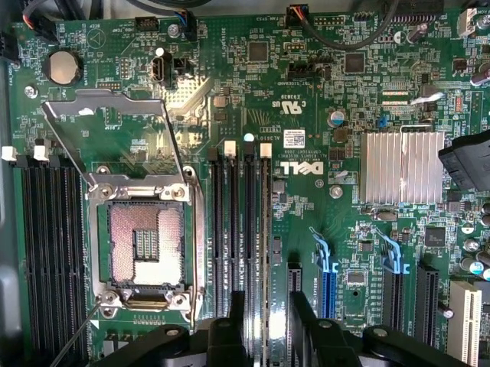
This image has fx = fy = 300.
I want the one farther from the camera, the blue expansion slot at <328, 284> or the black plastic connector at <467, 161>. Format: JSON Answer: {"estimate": "blue expansion slot"}
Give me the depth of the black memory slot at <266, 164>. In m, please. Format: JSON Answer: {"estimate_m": 0.182}
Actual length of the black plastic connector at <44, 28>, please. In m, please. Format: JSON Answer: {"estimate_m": 0.020}
